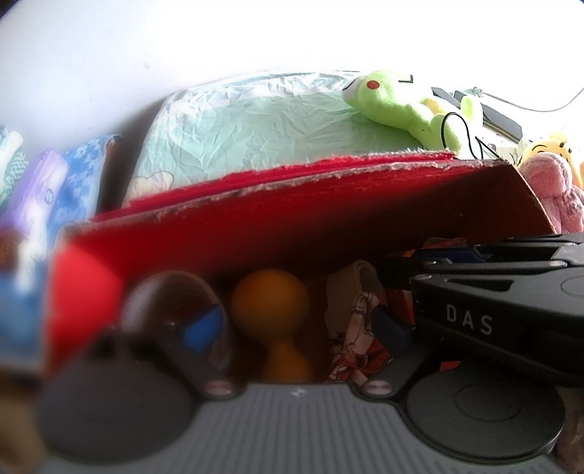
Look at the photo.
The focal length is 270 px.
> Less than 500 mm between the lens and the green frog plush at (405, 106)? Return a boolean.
True
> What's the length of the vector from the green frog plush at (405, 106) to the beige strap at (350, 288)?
242 mm.
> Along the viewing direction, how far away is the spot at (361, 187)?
140 mm.
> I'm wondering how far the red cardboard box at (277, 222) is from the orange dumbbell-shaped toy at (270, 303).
54 mm.
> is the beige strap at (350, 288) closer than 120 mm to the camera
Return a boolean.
False
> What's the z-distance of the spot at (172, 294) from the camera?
194 mm.
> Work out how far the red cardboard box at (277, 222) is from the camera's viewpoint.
151 mm.
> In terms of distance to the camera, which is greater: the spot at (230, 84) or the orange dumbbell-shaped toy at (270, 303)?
The spot at (230, 84).
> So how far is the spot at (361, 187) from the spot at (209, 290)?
112 mm.
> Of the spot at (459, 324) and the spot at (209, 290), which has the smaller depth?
The spot at (459, 324).
